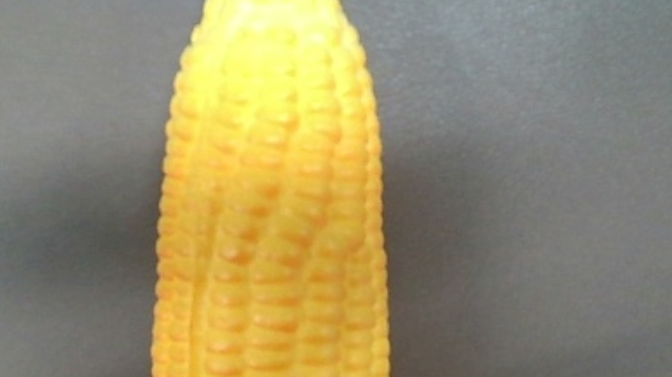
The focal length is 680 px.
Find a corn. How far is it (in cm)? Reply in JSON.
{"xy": [271, 341], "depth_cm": 11.9}
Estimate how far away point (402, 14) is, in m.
0.14
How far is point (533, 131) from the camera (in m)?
0.14
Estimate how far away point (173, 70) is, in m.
0.14
